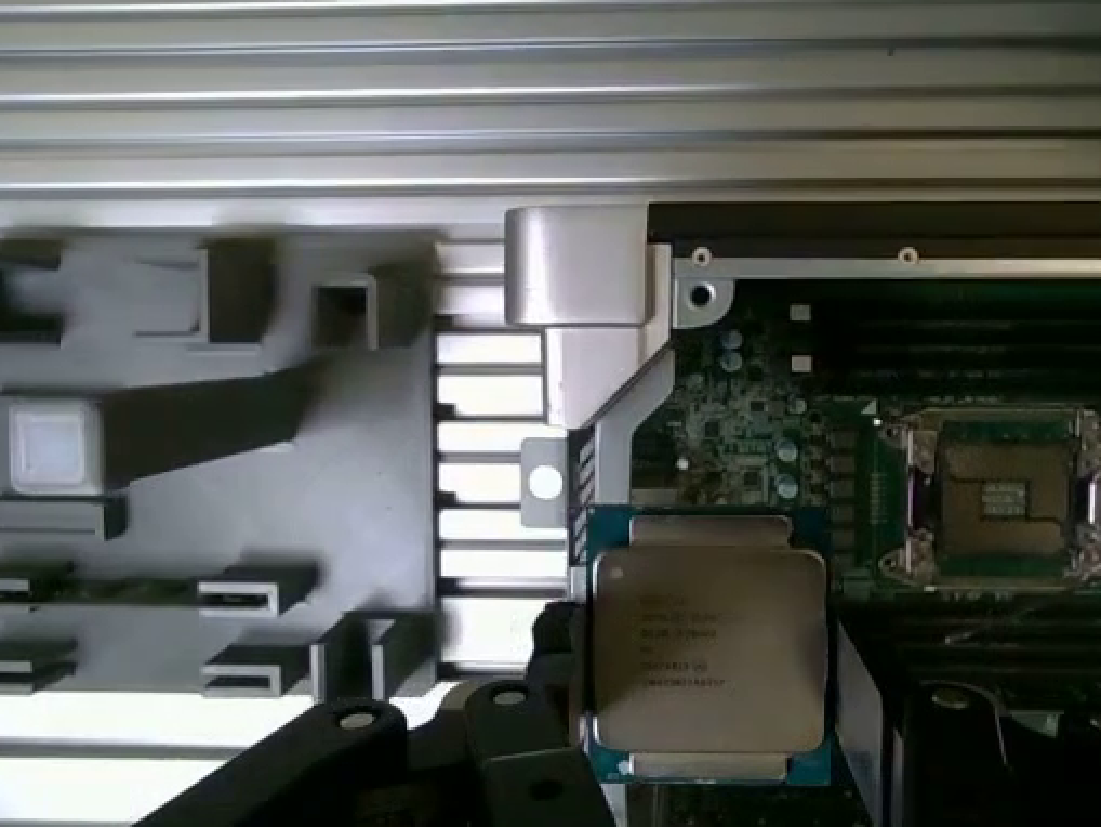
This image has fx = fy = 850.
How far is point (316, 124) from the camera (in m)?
0.376
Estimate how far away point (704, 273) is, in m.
0.210
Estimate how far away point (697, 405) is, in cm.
36.2
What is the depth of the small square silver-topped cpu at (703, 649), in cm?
13.8
